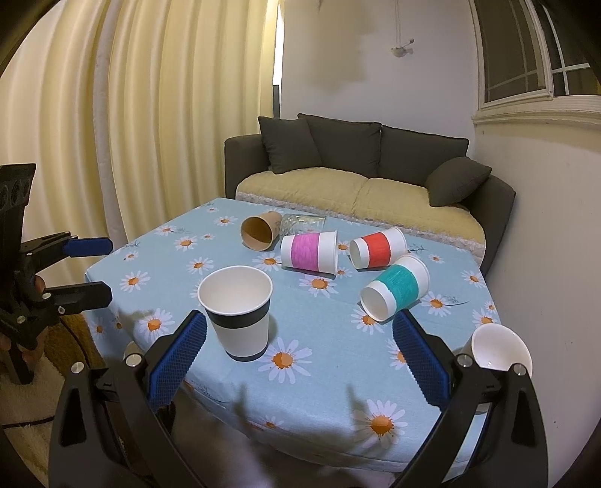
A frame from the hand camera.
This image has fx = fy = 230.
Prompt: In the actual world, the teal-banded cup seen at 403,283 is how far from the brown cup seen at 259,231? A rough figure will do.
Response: roughly 12 inches

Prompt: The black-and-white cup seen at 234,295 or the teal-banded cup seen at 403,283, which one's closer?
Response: Closer: the black-and-white cup

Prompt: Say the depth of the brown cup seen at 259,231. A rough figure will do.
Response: Depth: 19 inches.

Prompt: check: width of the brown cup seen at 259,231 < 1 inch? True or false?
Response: false

